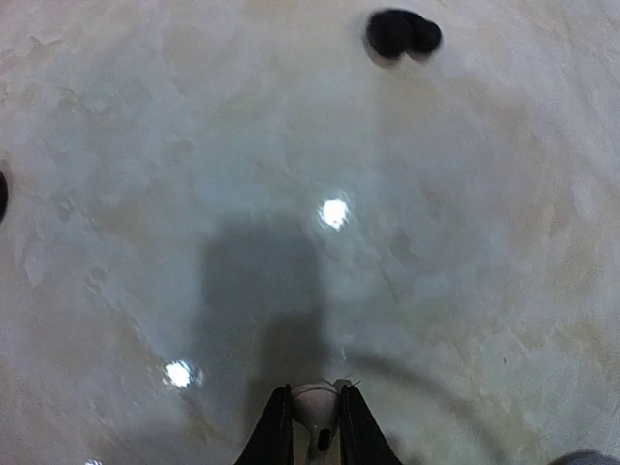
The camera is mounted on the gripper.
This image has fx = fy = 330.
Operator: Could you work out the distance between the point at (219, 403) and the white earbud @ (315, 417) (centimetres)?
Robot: 3.2 cm
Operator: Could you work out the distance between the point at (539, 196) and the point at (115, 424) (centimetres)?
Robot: 17.9 cm
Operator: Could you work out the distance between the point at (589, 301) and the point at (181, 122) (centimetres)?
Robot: 17.2 cm
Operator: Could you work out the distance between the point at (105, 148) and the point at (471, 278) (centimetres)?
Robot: 13.3 cm
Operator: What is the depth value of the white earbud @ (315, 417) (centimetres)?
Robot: 8.7 cm
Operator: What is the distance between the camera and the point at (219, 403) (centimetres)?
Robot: 9.5 cm
